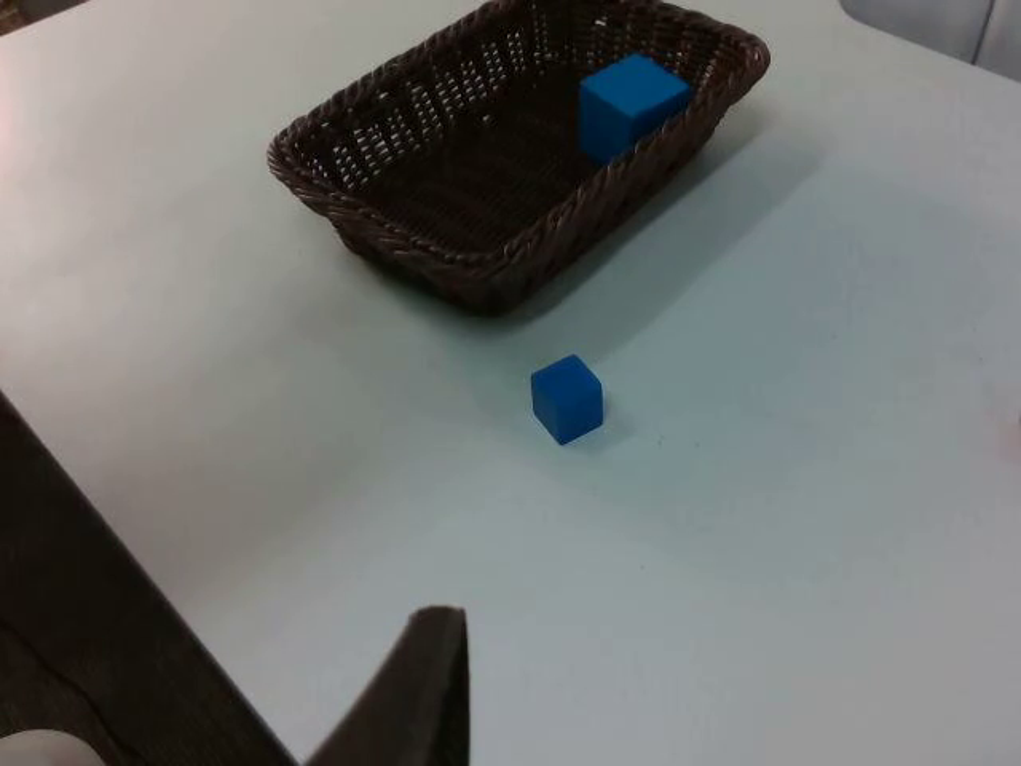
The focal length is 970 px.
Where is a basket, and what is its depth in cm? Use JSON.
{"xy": [444, 166], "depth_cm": 65.5}
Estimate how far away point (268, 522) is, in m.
0.481
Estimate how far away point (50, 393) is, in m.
0.549
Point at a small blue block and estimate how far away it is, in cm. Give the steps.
Pixel: (629, 96)
Edge pixels: (580, 133), (665, 71)
Apparent size = √((665 - 580)² + (133 - 71)²) = 105 px
Actual size ≈ 6.4 cm
Depth = focal length · actual size / apparent size = 970 · 6.4 / 105 = 59.1 cm
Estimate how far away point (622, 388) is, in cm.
52.8
